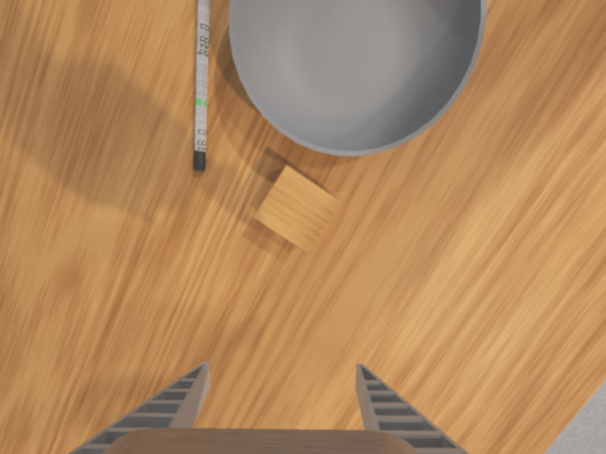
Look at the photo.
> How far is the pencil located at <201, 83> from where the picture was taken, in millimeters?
188 millimeters.
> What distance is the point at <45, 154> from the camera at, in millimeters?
209 millimeters.
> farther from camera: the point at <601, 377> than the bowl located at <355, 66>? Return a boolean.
True
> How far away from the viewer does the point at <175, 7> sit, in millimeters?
188 millimeters.
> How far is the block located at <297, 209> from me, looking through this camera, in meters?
0.185 meters.
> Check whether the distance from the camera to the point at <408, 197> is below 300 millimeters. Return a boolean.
True
